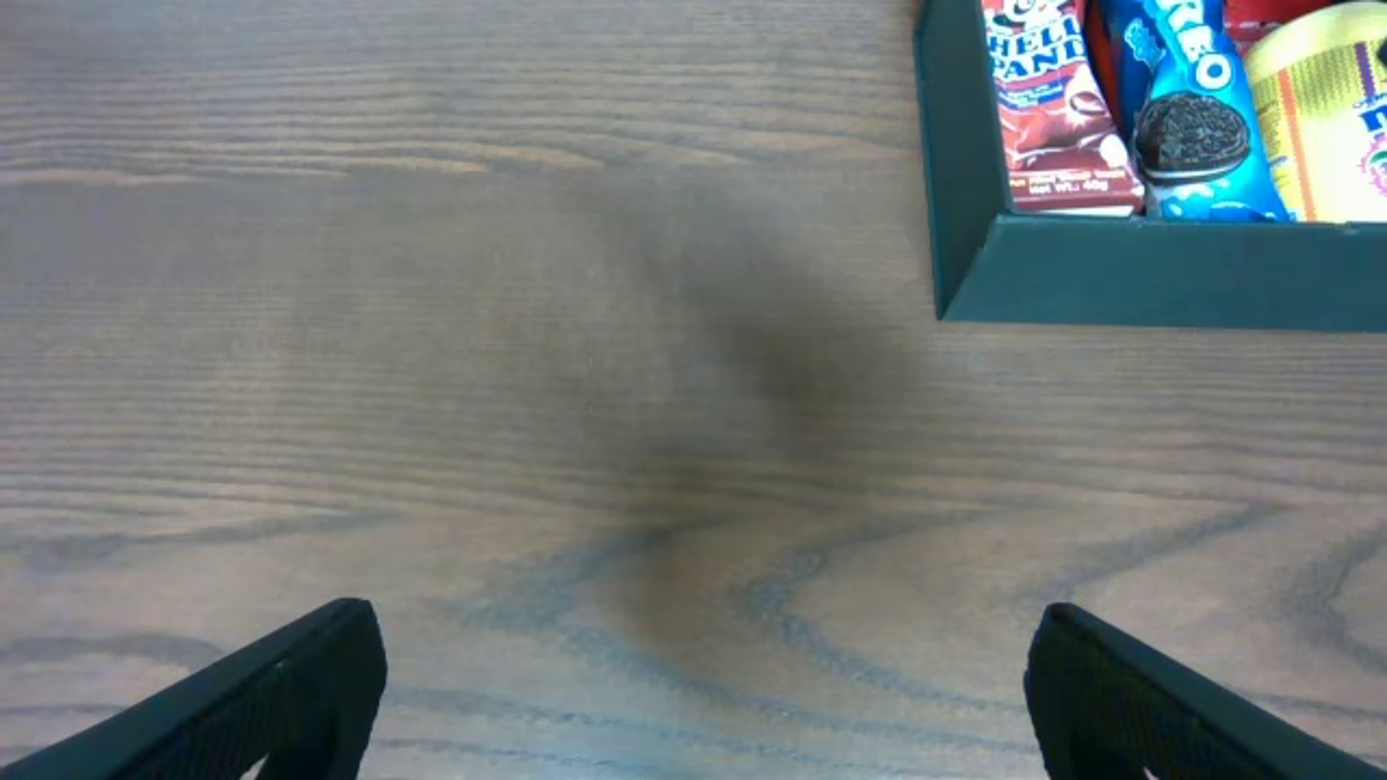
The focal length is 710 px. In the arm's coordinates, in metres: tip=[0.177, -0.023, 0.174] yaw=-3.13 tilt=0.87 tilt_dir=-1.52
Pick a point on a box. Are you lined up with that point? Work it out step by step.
Box: pixel (1028, 267)
Spot straight below the gripper: (714, 677)
Error right in the picture: about 0.127 m
Error up in the picture: about 0.152 m
Picture right, in the arm's axes = (cos(yaw), sin(yaw)) = (cos(-3.13), sin(-3.13)) = (-1.000, -0.012)
Picture up, in the arm's axes = (-sin(yaw), cos(yaw)) = (0.012, -1.000)
Move = error right * picture right + error up * picture up = 0.127 * (-1.000, -0.012) + 0.152 * (0.012, -1.000) = (-0.125, -0.154) m
Goal = tip + move = (0.177, -0.023) + (-0.125, -0.154) = (0.052, -0.177) m
Length of the move = sqrt((-0.125)^2 + (-0.154)^2) = 0.198 m
Lined up (within 0.02 m)? 0.198 >= 0.02, so no
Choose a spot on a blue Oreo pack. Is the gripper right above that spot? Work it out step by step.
Blue Oreo pack: pixel (1193, 133)
Spot straight below the gripper: (714, 677)
Error right in the picture: about 0.183 m
Error up in the picture: about 0.190 m
Picture right, in the arm's axes = (cos(yaw), sin(yaw)) = (cos(-3.13), sin(-3.13)) = (-1.000, -0.012)
Picture up, in the arm's axes = (-sin(yaw), cos(yaw)) = (0.012, -1.000)
Move = error right * picture right + error up * picture up = 0.183 * (-1.000, -0.012) + 0.190 * (0.012, -1.000) = (-0.181, -0.192) m
Goal = tip + move = (0.177, -0.023) + (-0.181, -0.192) = (-0.004, -0.215) m
Length of the move = sqrt((-0.181)^2 + (-0.192)^2) = 0.264 m
Lined up (within 0.02 m)? 0.264 >= 0.02, so no
